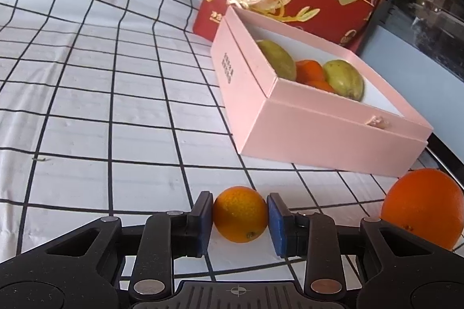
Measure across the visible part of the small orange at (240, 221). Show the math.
Real size ≈ 2.7 cm
Opposite edges: (240, 186), (240, 242)
Size in the image = 242 - 186 = 56 px
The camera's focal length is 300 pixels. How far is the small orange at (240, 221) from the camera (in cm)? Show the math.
Distance = focal length * real size / size in the image = 300 * 2.7 / 56 = 14.5 cm
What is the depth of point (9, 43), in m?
0.233
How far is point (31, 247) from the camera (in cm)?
10.9
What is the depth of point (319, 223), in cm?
9.3
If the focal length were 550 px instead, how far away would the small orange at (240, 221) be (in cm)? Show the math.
Distance = focal length * real size / size in the image = 550 * 2.7 / 56 = 26.5 cm
